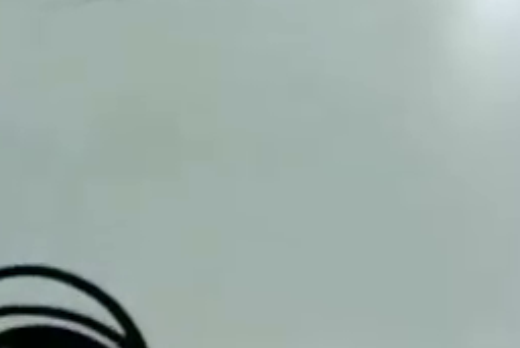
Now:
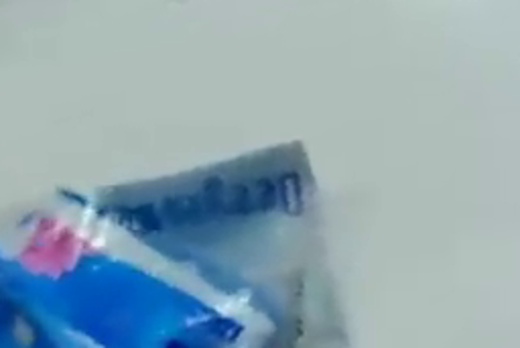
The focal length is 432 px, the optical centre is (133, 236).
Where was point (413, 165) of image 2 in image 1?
[6, 123]
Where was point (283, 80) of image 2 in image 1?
[14, 66]
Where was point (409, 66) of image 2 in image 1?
[74, 73]
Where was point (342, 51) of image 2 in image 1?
[57, 58]
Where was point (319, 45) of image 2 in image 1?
[53, 51]
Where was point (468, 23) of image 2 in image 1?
[152, 55]
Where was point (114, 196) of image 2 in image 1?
out of view
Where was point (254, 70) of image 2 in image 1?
[12, 57]
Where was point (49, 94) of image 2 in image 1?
out of view
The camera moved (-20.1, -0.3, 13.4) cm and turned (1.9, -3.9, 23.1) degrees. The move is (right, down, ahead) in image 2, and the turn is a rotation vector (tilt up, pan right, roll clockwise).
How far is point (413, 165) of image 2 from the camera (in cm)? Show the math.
Match in image 1: (6, 123)
Lens distortion: too large to triangulate
Estimated depth ≈ 14.7 cm
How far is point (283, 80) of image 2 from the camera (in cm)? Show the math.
Match in image 1: (14, 66)
Lens distortion: too large to triangulate
Estimated depth ≈ 20.8 cm
